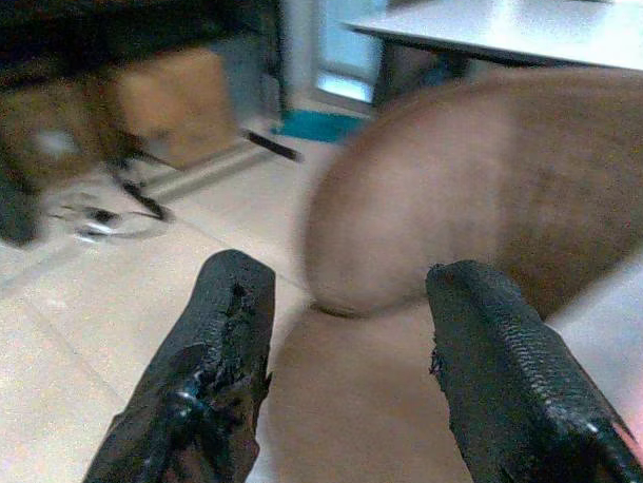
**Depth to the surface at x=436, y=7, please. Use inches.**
roughly 40.6in

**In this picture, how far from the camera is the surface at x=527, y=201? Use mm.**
roughly 619mm

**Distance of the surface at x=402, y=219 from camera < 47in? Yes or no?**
yes

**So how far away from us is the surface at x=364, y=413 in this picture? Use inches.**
roughly 21.4in

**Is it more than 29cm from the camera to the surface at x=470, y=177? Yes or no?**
yes

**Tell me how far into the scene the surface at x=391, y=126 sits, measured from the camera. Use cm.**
roughly 62.1cm

